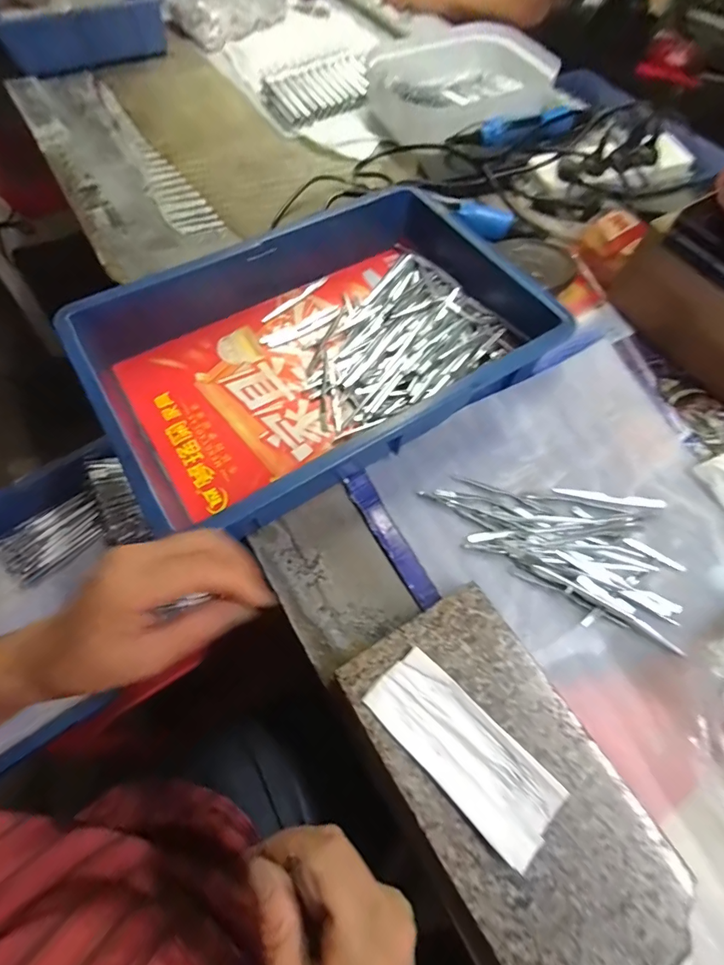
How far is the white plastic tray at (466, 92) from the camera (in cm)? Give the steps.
Edges: (369, 109), (557, 59)
Physical size ≈ 31.1 cm
Apparent size = sqrt((557 - 369)^2 + (109 - 59)^2) = 195 px
Focal length ≈ 430 px
Distance from the camera = focal length * physical size / apparent size = 430 * 31.1 / 195 = 68.6 cm
